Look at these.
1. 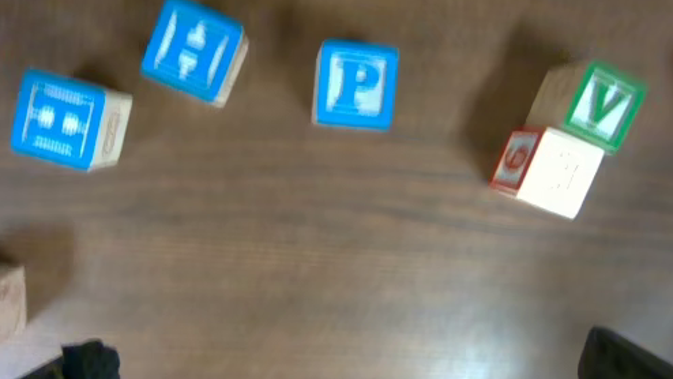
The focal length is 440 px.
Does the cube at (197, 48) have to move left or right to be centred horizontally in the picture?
Right.
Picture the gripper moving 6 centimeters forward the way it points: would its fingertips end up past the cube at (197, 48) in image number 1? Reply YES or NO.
NO.
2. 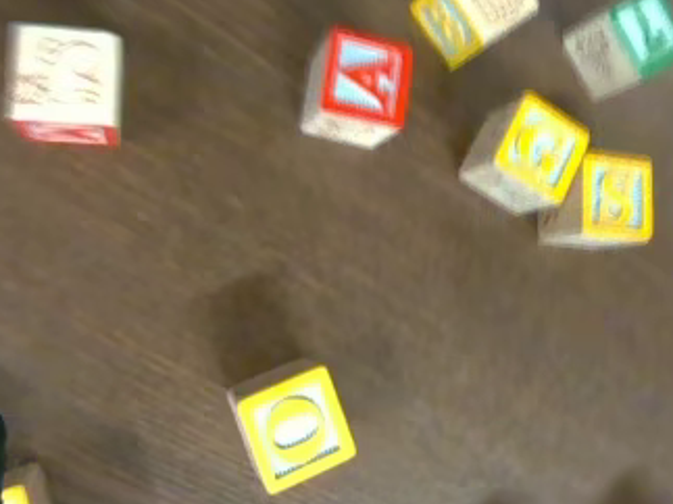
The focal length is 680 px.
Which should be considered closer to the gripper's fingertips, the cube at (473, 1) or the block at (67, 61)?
The block.
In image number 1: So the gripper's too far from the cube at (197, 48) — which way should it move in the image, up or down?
Up.
